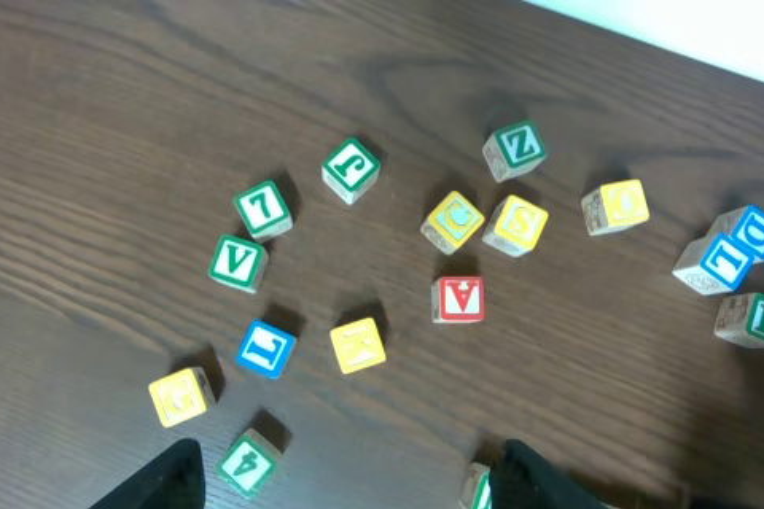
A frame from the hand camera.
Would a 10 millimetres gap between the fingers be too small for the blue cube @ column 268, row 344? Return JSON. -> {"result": true}
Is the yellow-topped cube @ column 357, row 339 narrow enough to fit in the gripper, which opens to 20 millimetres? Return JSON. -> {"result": false}
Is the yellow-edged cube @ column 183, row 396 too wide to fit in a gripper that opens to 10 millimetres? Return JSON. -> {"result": true}
